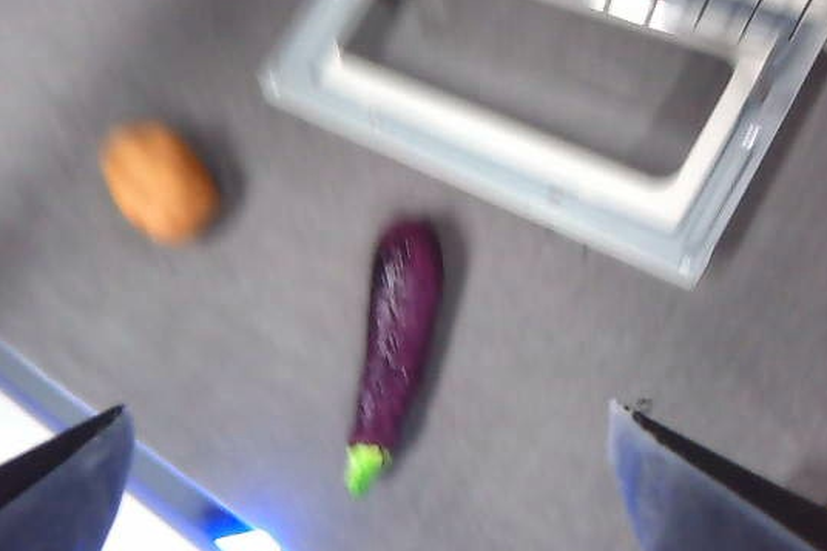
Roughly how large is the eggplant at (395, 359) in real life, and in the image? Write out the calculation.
Real span ≈ 15.5 cm
Edge pixels: (380, 473), (415, 219)
Span in pixels = √((415 - 380)² + (473 - 219)²) = 256 px
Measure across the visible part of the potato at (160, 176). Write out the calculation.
Real span ≈ 6.1 cm
Edge pixels: (123, 214), (188, 149)
Span in pixels = √((188 - 123)² + (214 - 149)²) = 92 px
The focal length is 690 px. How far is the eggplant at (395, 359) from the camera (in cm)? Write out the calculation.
Distance from the camera = focal length × real span / span in pixels = 690 × 15.5 / 256 = 41.8 cm
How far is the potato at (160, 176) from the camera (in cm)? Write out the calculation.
Distance from the camera = focal length × real span / span in pixels = 690 × 6.1 / 92 = 45.8 cm
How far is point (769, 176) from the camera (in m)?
0.41
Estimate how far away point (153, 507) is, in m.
0.47
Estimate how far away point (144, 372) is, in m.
0.49
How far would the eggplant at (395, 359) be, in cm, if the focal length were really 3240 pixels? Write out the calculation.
Distance from the camera = focal length × real span / span in pixels = 3240 × 15.5 / 256 = 196.2 cm
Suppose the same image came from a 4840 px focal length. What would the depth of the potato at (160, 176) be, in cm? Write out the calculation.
Distance from the camera = focal length × real span / span in pixels = 4840 × 6.1 / 92 = 320.9 cm
